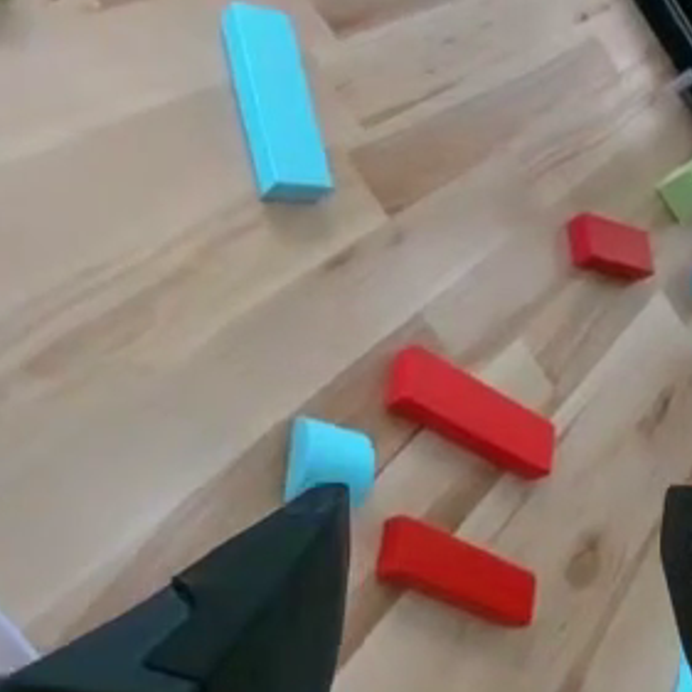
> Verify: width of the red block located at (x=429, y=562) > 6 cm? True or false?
false
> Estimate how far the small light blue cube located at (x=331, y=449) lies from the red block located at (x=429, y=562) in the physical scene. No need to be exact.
6 cm
